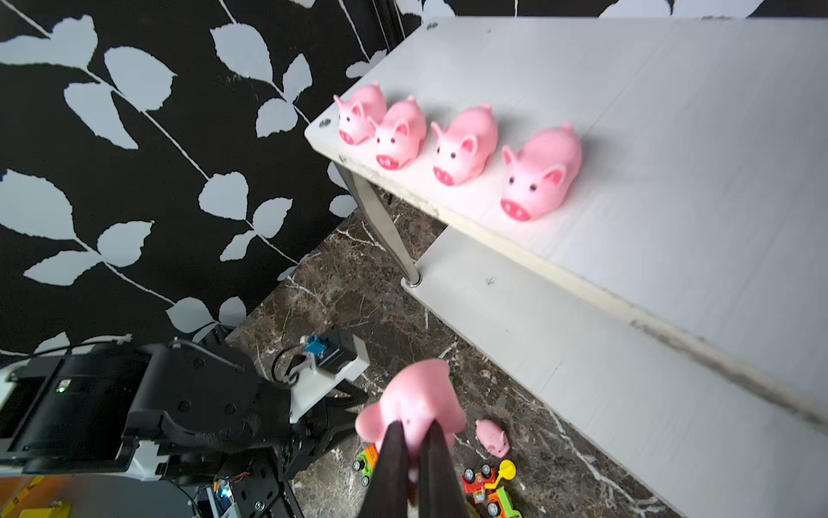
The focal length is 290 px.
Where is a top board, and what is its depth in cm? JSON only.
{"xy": [672, 112], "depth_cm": 15.9}
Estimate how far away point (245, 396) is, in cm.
21.8
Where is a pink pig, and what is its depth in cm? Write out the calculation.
Position in the image: (416, 395)
Edge pixels: (356, 430), (456, 396)
Span in pixels = sqrt((456 - 356)**2 + (430 - 396)**2) = 106 px
Actual span ~ 3.6 cm
Depth = focal length * actual span / span in pixels = 290 * 3.6 / 106 = 9.8 cm
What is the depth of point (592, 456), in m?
0.364
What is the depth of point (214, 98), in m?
0.520
